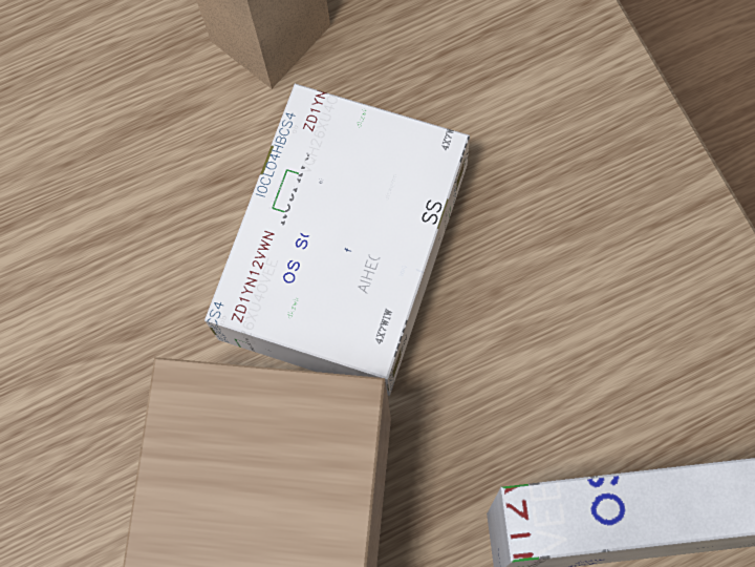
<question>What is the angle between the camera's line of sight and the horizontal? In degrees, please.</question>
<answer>74</answer>
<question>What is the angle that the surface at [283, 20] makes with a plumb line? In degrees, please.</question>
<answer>0</answer>
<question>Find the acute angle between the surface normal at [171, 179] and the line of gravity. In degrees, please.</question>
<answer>0</answer>
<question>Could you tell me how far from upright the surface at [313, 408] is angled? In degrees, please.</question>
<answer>90</answer>
